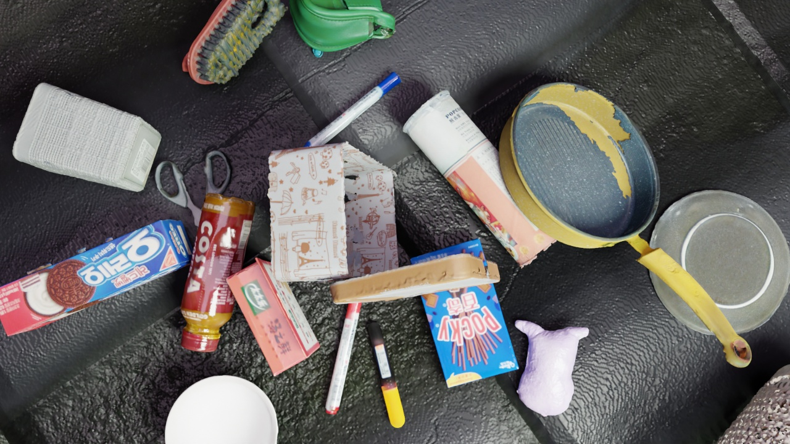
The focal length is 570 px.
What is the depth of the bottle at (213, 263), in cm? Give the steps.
Edge pixels: (231, 197), (197, 351)
Real size ≈ 17.9 cm
Size in pixels = sqrt((231 - 197)^2 + (351 - 197)^2) = 158 px
Distance from the camera = focal length * real size / size in pixels = 570 * 17.9 / 158 = 64.6 cm
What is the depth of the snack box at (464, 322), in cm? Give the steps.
Edge pixels: (444, 248), (483, 378)
Real size ≈ 16.0 cm
Size in pixels = sqrt((483 - 444)^2 + (378 - 248)^2) = 136 px
Distance from the camera = focal length * real size / size in pixels = 570 * 16.0 / 136 = 67.1 cm
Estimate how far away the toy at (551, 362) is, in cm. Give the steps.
Edge pixels: (551, 330), (551, 416)
Real size ≈ 9.9 cm
Size in pixels = 416 - 330 = 86 px
Distance from the camera = focal length * real size / size in pixels = 570 * 9.9 / 86 = 65.6 cm
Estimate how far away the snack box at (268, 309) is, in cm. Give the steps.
Edge pixels: (248, 266), (298, 363)
Real size ≈ 11.8 cm
Size in pixels = sqrt((298 - 248)^2 + (363 - 266)^2) = 109 px
Distance from the camera = focal length * real size / size in pixels = 570 * 11.8 / 109 = 61.7 cm
